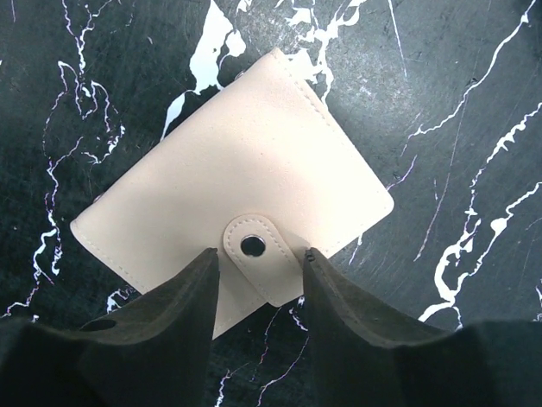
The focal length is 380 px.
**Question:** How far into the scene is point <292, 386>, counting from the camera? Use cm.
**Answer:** Point <292, 386> sits about 18.7 cm away.

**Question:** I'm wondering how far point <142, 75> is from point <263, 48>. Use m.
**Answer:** Just about 0.046 m.

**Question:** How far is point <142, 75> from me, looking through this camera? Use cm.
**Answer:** Looks like 13.9 cm.

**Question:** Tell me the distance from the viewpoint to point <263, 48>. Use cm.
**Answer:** Point <263, 48> sits about 13.9 cm away.

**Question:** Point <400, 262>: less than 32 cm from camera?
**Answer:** Yes

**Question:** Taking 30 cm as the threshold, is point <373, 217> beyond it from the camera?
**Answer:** No

